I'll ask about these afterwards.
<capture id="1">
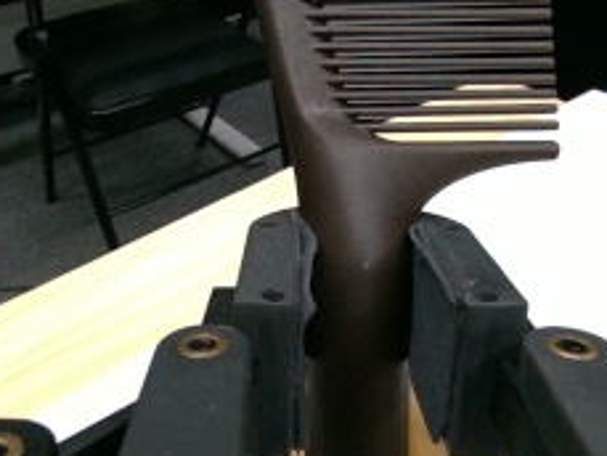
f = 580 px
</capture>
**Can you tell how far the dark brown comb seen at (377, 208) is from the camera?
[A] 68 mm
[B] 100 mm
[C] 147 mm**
B

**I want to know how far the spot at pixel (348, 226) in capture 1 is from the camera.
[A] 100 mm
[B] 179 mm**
A

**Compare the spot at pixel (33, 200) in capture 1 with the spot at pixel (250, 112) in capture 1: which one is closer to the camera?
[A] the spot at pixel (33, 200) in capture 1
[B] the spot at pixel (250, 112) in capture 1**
A

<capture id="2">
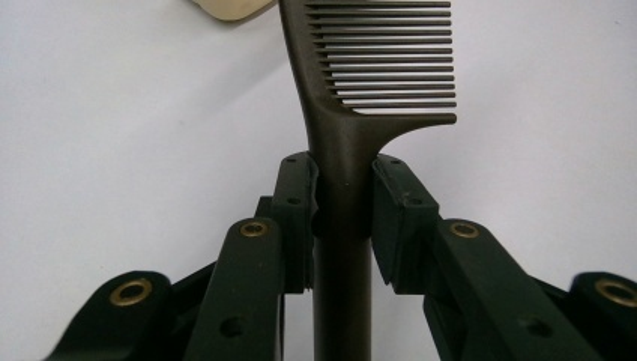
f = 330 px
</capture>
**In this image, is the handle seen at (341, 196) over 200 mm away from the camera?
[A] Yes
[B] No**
B

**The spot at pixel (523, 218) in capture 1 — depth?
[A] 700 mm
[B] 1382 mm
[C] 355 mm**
C

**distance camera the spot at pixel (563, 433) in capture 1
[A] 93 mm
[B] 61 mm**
B

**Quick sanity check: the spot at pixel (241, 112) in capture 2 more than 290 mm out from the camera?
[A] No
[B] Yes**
A

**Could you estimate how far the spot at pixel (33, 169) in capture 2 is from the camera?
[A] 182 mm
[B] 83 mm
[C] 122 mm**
A

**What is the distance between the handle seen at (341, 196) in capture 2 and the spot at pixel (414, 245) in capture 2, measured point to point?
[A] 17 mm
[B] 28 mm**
B

